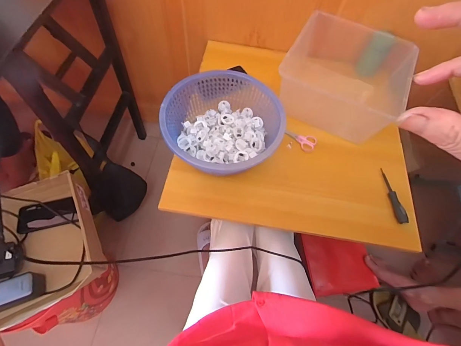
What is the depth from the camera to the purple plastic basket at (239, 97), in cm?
62.1
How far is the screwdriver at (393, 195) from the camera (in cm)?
63.1
